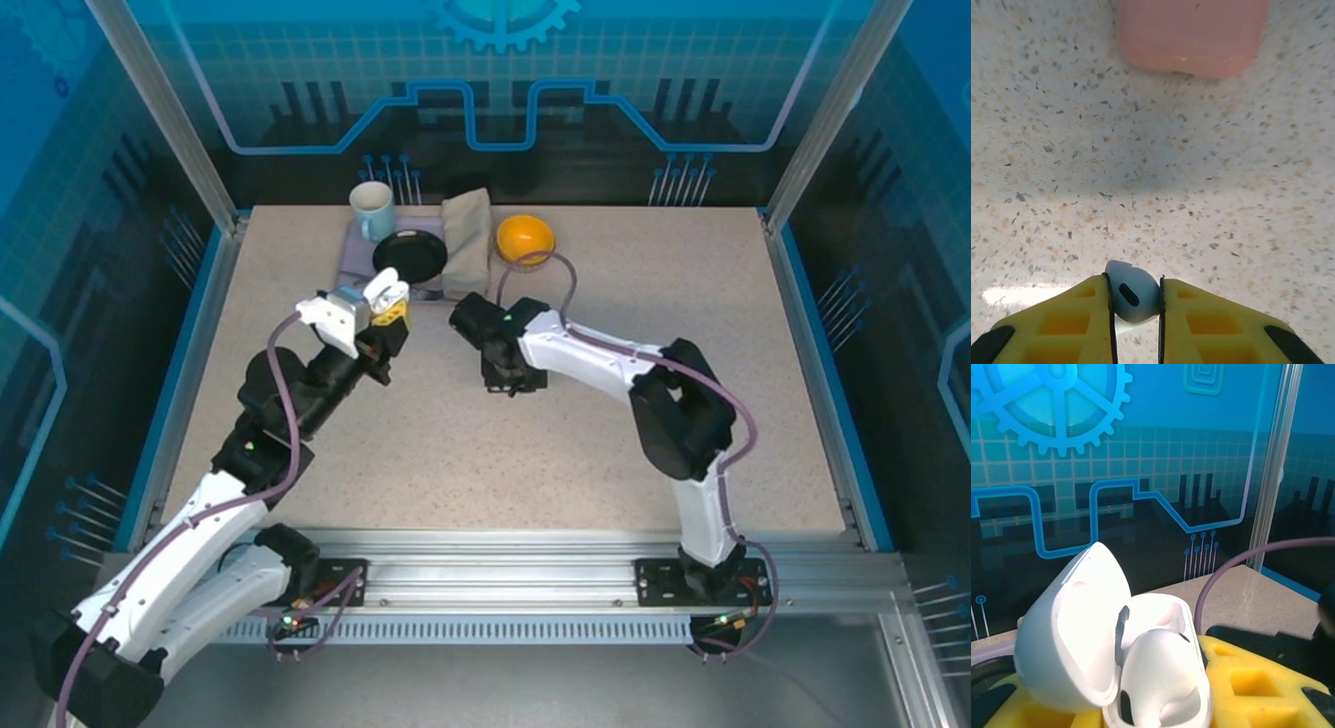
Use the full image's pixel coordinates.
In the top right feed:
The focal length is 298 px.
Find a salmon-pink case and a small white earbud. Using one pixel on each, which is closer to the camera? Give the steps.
Salmon-pink case: pixel (1193, 34), depth ≈ 11.2 cm
Small white earbud: pixel (1131, 292), depth ≈ 8.7 cm
Compare the depths: 8.7 < 11.2
Closer to the camera: small white earbud
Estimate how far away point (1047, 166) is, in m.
0.14
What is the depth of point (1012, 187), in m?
0.14
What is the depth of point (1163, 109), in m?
0.14
